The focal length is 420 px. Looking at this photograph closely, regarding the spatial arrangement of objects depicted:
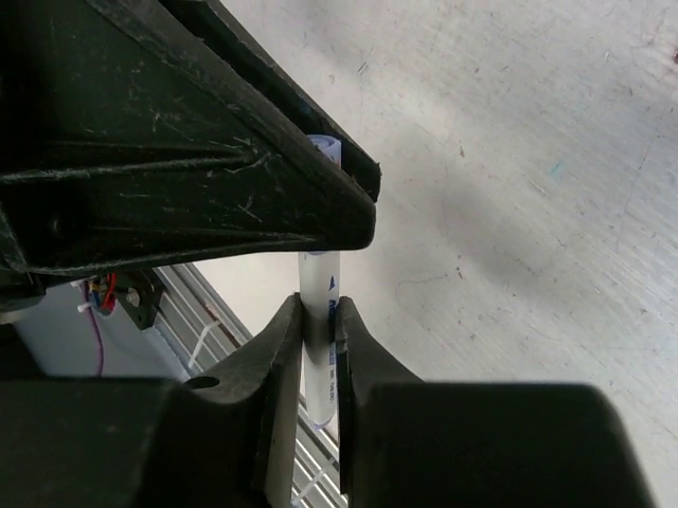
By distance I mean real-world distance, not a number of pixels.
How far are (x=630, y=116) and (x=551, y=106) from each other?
0.089ft

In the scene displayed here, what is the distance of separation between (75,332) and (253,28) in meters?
0.50

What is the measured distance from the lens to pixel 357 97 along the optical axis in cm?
21.1

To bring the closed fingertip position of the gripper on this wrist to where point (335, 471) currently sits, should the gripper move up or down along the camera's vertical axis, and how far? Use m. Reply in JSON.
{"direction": "down", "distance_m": 0.140}

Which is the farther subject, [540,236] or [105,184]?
[540,236]

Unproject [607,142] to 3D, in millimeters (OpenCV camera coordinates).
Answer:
(100, -44, 154)

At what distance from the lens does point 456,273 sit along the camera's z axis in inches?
8.01

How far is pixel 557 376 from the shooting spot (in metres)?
0.19

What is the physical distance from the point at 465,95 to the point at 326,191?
4.59 inches

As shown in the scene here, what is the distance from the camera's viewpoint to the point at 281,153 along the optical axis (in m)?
0.09

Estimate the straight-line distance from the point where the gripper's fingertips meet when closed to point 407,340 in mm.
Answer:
97

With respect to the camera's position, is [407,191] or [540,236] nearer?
[540,236]

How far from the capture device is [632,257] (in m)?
0.16

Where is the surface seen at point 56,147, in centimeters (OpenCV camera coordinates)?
(-6.0, -2.4, 8.7)

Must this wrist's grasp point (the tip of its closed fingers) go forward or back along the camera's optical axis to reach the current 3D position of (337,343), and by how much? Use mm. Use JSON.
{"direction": "back", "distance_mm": 47}

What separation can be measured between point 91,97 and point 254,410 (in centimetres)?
7.0

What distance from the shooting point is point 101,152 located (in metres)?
0.09

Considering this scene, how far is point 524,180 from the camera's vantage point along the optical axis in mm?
174

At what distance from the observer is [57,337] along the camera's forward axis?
0.60 m

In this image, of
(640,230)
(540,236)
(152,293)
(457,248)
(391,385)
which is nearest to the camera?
(391,385)

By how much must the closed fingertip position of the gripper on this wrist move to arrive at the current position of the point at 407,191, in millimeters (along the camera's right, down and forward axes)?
(40, -51, 59)

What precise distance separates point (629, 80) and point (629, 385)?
0.12m

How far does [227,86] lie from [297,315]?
0.223 ft

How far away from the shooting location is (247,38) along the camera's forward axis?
0.333 feet

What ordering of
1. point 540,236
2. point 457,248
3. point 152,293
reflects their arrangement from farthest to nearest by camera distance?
1. point 152,293
2. point 457,248
3. point 540,236

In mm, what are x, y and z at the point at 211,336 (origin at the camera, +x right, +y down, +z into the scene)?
(-110, 65, 356)
